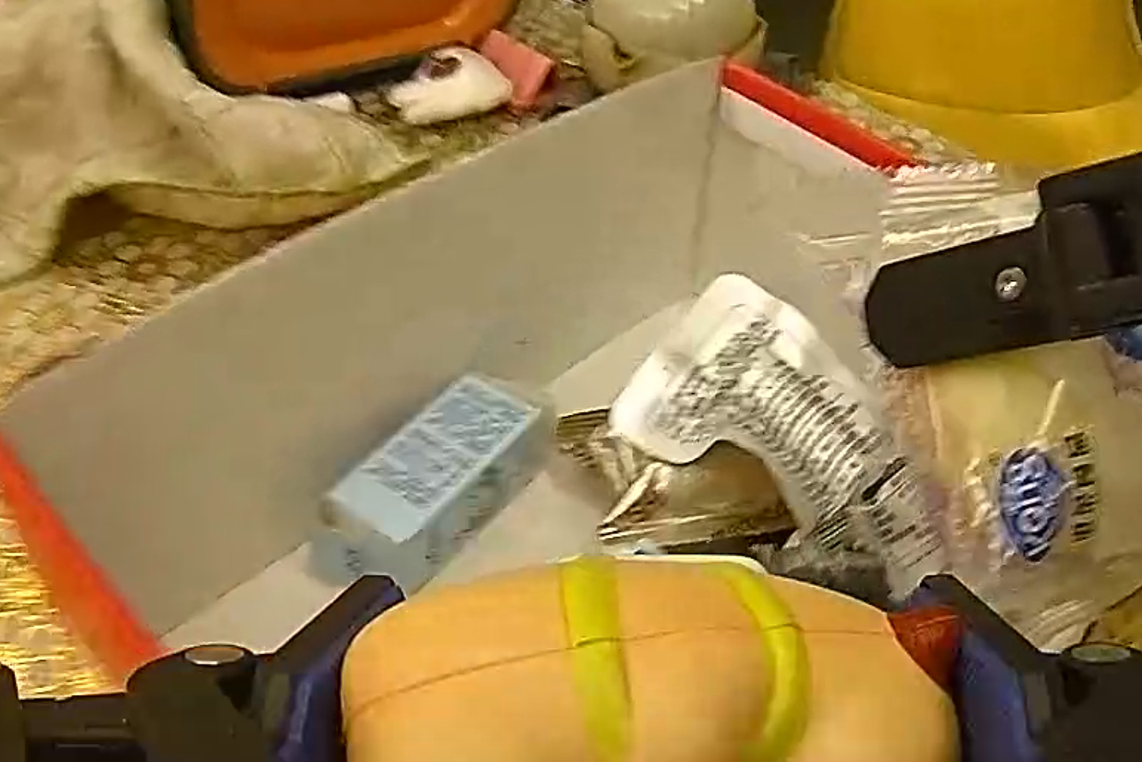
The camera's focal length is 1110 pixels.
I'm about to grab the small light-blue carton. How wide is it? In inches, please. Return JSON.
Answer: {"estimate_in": 1.6}
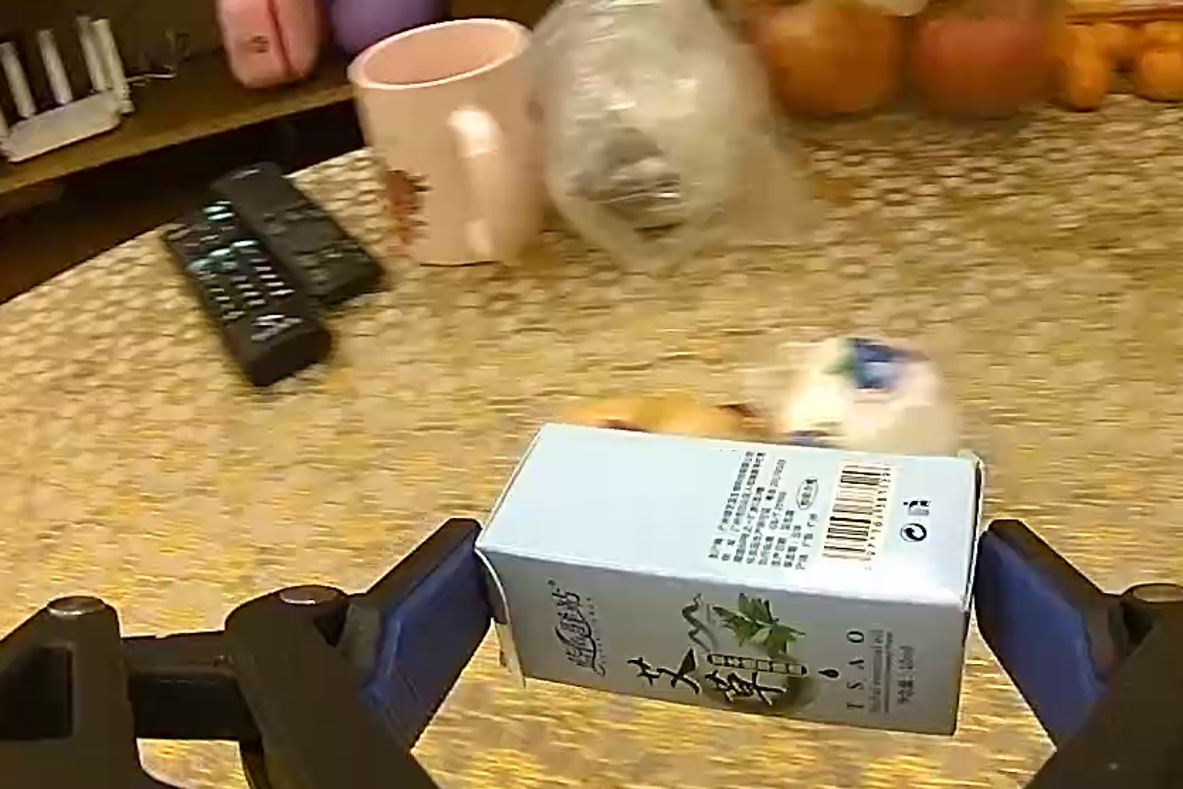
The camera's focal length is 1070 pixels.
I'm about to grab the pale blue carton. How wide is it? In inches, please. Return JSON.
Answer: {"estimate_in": 1.5}
